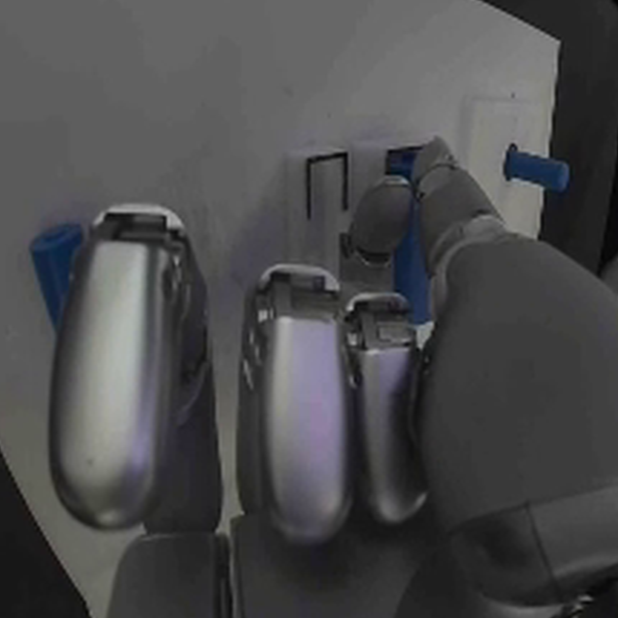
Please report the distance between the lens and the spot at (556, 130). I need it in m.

0.286

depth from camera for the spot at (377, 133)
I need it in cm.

15.9

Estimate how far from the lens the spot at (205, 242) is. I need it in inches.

5.1

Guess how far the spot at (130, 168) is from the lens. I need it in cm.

10.8

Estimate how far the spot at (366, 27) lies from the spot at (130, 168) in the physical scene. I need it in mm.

100

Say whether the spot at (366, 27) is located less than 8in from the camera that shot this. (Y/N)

Y.

